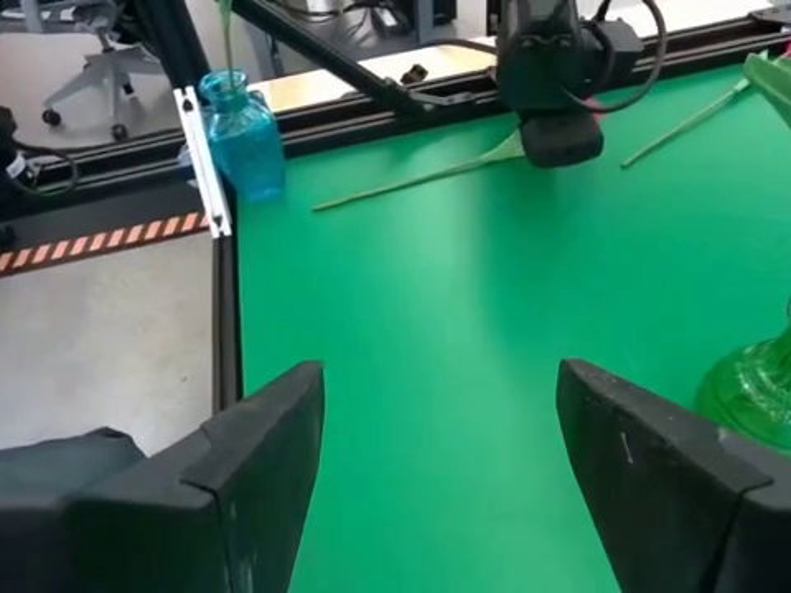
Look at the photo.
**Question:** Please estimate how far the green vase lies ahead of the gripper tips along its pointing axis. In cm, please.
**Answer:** 15.9

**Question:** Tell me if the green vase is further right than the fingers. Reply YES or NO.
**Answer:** YES

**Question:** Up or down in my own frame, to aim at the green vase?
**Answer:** down

